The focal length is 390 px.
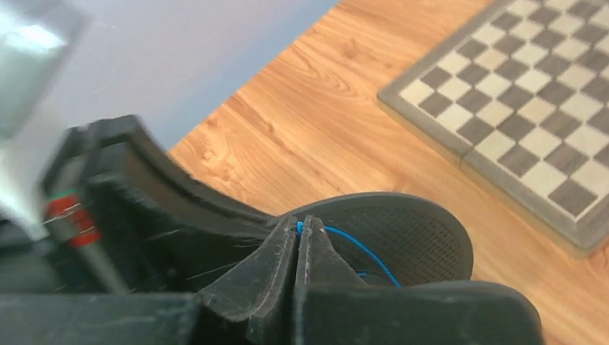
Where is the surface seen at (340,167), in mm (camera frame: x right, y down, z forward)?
(46, -6, 487)

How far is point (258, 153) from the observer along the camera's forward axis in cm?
54.2

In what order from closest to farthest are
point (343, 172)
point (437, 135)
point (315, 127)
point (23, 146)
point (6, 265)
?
point (23, 146)
point (6, 265)
point (437, 135)
point (343, 172)
point (315, 127)

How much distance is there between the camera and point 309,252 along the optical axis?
3.98 inches

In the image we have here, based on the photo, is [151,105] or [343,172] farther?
[151,105]

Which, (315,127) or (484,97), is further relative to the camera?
(315,127)

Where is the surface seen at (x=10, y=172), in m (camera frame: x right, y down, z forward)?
(-0.087, 0.000, 0.116)

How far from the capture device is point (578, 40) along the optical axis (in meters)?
0.442

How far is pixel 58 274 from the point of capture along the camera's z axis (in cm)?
13.4

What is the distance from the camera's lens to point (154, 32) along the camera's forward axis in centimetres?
53.5

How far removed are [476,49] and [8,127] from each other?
49.8cm

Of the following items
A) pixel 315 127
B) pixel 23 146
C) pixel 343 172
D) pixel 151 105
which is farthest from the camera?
pixel 151 105

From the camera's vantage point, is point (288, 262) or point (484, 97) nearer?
point (288, 262)

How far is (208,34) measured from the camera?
0.583m

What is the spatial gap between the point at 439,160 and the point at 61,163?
1.297ft

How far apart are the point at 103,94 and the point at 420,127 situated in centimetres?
42.4

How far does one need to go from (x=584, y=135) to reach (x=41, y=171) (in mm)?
450

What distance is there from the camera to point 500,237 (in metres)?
0.382

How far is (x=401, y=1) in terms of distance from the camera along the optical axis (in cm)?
61.3

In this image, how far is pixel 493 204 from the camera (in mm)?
401

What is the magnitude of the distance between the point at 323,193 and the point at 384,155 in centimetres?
8.8

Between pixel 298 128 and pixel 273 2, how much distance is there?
229 mm

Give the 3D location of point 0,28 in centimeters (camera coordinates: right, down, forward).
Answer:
(-8.0, -3.8, 10.4)
